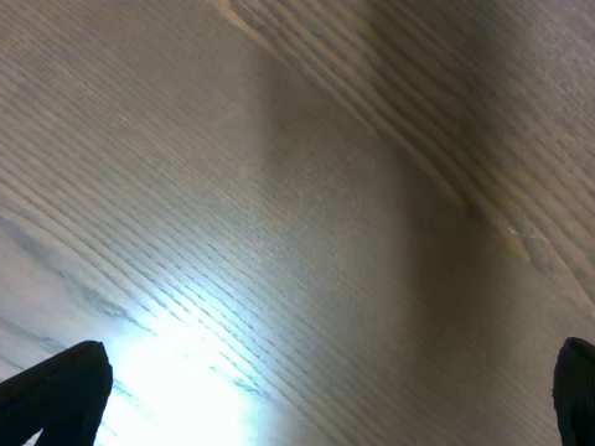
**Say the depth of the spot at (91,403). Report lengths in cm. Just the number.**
9.0

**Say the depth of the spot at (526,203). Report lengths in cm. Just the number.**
27.7

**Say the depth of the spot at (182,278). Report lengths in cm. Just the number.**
26.3

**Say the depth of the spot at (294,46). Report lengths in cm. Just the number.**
26.1

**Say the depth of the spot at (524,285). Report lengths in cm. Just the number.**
28.0

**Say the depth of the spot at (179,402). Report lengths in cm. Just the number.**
26.6

